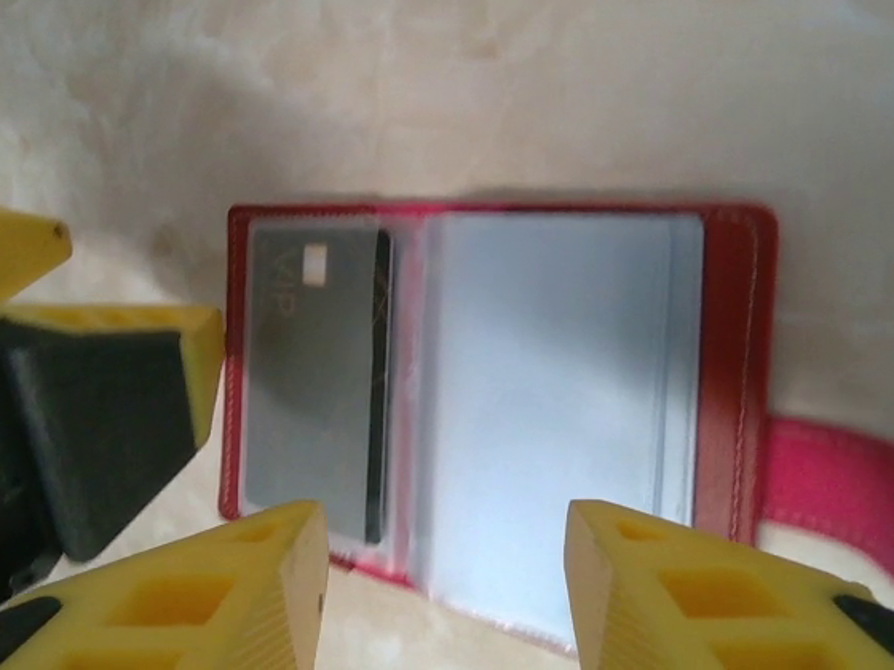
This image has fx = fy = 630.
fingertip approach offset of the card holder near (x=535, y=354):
6.0 cm.
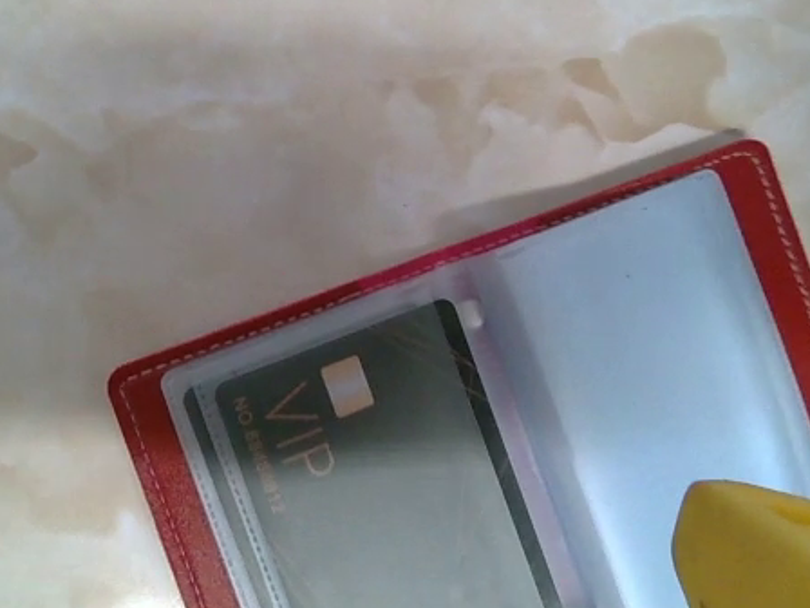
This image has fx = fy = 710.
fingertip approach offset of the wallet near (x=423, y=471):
4.4 cm.
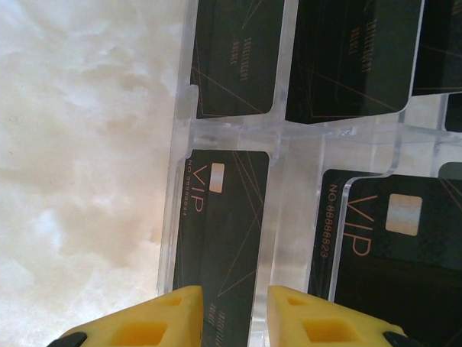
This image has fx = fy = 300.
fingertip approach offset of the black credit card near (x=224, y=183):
2.7 cm.
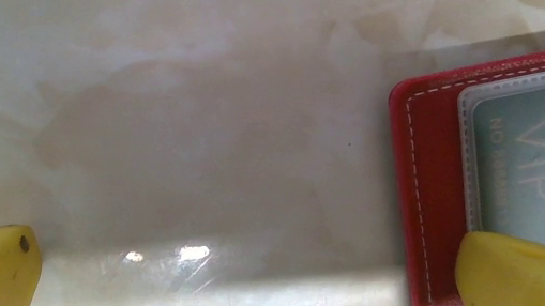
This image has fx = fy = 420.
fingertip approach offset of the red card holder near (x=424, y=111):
1.0 cm.
